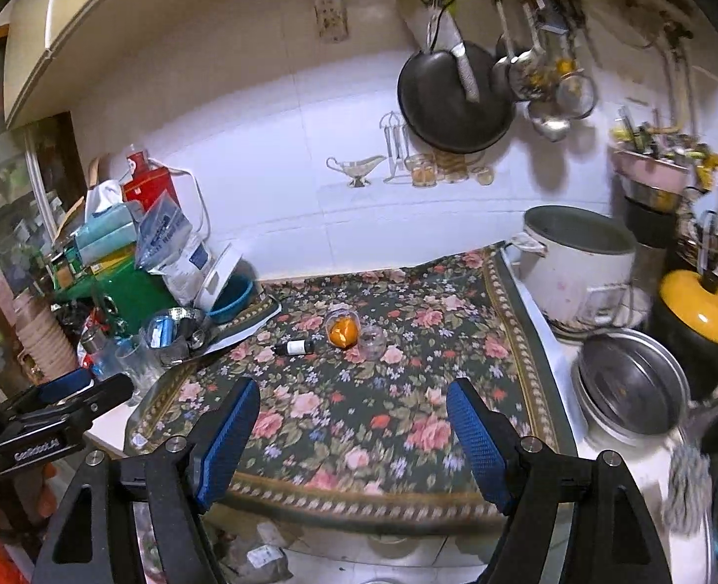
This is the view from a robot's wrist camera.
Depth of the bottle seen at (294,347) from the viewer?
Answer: Along the camera's viewing axis, the bottle seen at (294,347) is 50.9 cm out.
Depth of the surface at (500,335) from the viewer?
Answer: Along the camera's viewing axis, the surface at (500,335) is 47.6 cm out.
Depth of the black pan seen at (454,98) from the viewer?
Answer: Along the camera's viewing axis, the black pan seen at (454,98) is 43.8 cm out.
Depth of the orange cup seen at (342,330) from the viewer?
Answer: Along the camera's viewing axis, the orange cup seen at (342,330) is 50.6 cm out.
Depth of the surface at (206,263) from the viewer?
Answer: Along the camera's viewing axis, the surface at (206,263) is 61.9 cm out.
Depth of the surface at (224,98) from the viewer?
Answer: Along the camera's viewing axis, the surface at (224,98) is 52.1 cm out.
